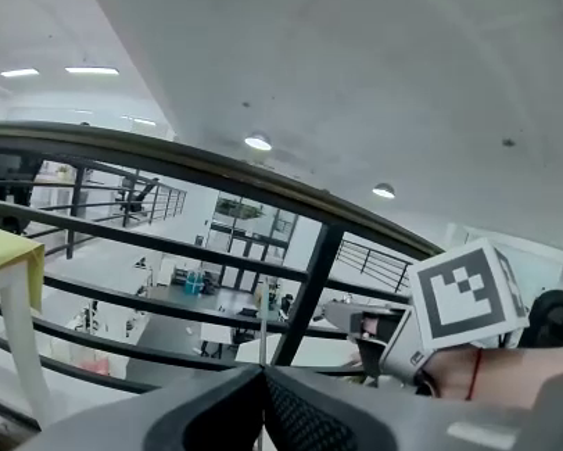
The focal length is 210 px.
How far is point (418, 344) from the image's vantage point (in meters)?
0.137

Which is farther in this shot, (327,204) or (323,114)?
(323,114)

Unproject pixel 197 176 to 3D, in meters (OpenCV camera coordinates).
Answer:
(-0.190, -0.116, 0.459)

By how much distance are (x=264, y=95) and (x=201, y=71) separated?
4.153ft

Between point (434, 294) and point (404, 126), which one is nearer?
point (434, 294)

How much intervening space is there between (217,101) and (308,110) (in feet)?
5.932

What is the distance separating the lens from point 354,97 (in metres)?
3.467

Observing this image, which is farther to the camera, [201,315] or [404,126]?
[404,126]

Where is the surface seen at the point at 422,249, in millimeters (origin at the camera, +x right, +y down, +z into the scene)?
(514, 70, 697)

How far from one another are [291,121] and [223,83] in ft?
5.318

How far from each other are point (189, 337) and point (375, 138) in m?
6.199

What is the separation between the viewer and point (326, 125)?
4363mm

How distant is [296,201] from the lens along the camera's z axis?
1.761 ft

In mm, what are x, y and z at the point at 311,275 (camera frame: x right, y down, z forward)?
(87, 142, 587)

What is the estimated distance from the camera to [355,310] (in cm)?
19.6

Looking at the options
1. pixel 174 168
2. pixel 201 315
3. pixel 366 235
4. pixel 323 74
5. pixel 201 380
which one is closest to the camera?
pixel 201 380

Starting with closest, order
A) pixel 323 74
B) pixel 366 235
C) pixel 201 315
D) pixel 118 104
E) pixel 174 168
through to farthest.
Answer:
1. pixel 174 168
2. pixel 201 315
3. pixel 366 235
4. pixel 323 74
5. pixel 118 104

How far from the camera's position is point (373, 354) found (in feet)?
0.585

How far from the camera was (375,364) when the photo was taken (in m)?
0.173

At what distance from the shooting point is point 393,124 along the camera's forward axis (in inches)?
146.79

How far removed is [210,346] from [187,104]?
16.863 ft

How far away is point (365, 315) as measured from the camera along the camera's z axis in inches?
7.55

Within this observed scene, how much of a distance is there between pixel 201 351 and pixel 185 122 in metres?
4.986
